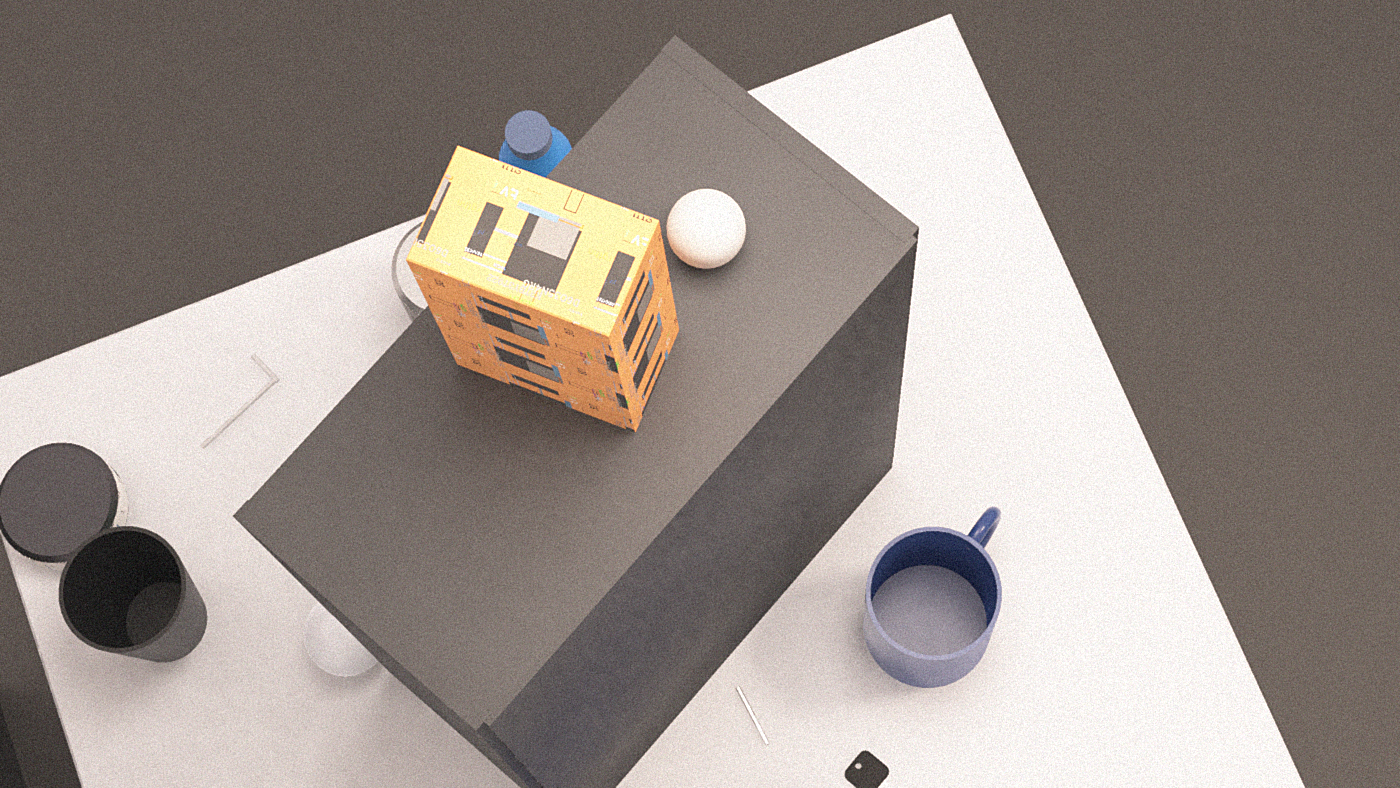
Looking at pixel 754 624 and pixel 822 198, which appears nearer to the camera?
pixel 822 198

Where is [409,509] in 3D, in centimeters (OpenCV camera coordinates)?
(-14.5, 5.8, 126.5)

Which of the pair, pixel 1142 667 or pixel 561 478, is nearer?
pixel 561 478

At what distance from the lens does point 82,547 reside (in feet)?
5.418

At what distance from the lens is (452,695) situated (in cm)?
123.9

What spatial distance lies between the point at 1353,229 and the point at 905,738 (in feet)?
3.791

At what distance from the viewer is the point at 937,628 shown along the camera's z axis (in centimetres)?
172.1

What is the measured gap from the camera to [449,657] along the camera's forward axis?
4.083 ft

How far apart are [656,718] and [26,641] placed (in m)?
1.151

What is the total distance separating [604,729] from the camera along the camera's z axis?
151.2cm

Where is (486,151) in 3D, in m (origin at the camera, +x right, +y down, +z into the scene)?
(-0.228, -0.259, 2.711)

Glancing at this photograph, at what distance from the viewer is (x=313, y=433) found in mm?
1278

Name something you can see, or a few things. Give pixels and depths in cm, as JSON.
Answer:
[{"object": "mug", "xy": [933, 603], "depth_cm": 172.5}, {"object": "cup", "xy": [132, 596], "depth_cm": 174.8}]

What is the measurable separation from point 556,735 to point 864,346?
273mm

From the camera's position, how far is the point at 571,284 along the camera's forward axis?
3.664 ft

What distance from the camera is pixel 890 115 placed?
1826mm

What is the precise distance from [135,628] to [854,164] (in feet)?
1.967

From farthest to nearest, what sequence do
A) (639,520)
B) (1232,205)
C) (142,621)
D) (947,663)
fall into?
(1232,205), (142,621), (947,663), (639,520)
